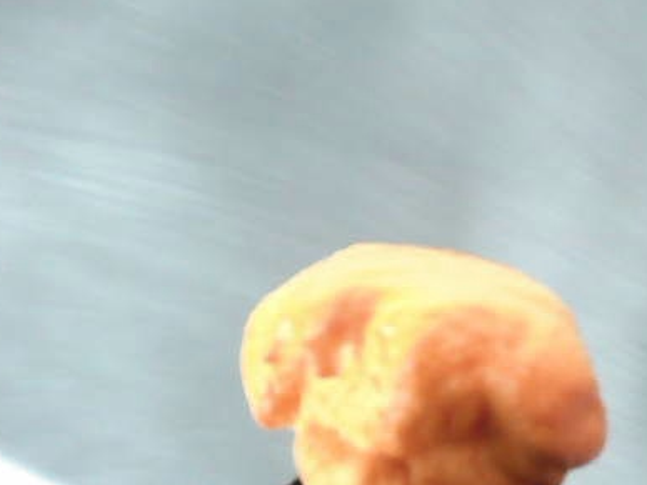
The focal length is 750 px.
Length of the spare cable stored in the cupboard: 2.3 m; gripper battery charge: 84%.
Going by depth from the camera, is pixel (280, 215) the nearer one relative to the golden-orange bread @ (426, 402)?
No
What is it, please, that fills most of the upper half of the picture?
A blurry, streaked blue-grey surface
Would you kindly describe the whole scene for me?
A lumpy, golden-orange item, possibly a piece of bread or other food, rises from the bottom edge of the picture. Behind it is a blurry, pale blue-grey surface with faint streaks, and there is a bright white patch in the bottom left corner.
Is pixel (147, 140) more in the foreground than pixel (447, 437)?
No
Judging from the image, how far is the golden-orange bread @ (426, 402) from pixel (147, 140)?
30.1 cm
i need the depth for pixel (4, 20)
42.1 cm
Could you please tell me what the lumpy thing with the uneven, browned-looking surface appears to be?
Possibly a piece of bread or fried food
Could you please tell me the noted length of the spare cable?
The spare cable is noted as 2.3 m long.
